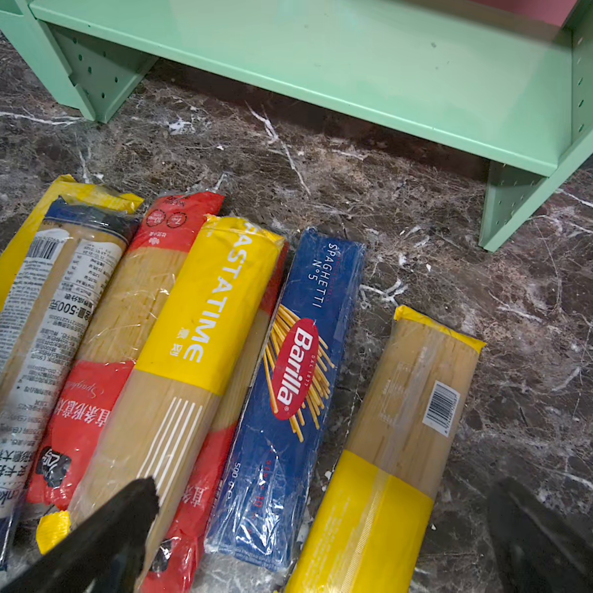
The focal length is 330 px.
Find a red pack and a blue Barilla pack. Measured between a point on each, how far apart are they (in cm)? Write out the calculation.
Red pack: pixel (174, 219), depth ≈ 33.0 cm
Blue Barilla pack: pixel (263, 495), depth ≈ 24.1 cm
Difference across the image ≈ 23.3 cm
Depth difference = 33.0 − 24.1 = 8.9 cm
Total distance = √(difference across the image² + depth difference²) = √(23.3² + 8.9²) = 24.9 cm
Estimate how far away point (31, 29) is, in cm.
32.5
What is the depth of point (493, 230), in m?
0.357
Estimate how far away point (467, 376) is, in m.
0.304
